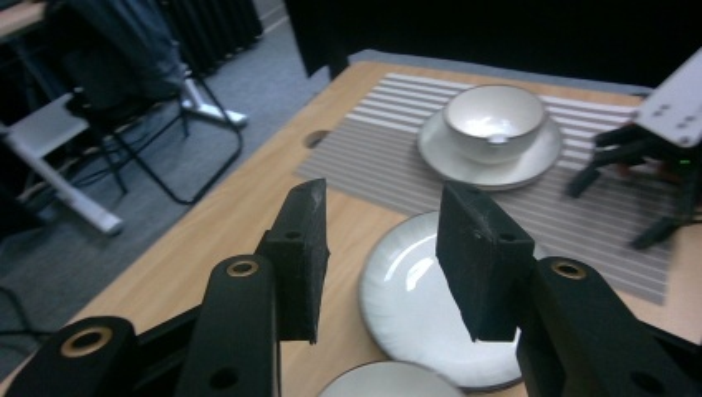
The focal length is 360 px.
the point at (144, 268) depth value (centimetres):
47
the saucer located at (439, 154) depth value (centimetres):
49
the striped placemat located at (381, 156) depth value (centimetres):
53
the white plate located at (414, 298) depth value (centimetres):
36
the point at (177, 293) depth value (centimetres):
43
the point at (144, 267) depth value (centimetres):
47
